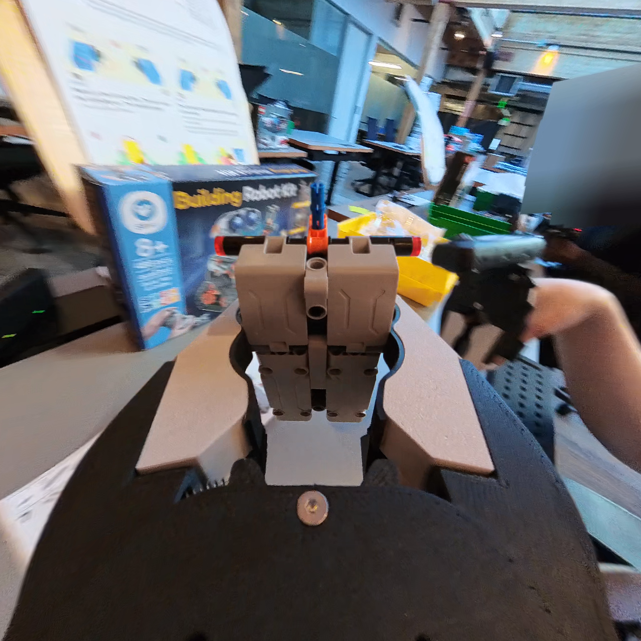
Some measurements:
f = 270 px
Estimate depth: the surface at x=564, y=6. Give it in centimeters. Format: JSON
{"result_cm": 391.1}
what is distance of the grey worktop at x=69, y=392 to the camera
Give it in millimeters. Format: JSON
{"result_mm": 316}
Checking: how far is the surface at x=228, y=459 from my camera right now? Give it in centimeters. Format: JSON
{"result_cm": 6.8}
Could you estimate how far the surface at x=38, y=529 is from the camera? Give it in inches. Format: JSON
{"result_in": 8.7}
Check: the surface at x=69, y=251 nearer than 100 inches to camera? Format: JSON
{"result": true}
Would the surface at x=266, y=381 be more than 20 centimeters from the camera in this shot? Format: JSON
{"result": false}
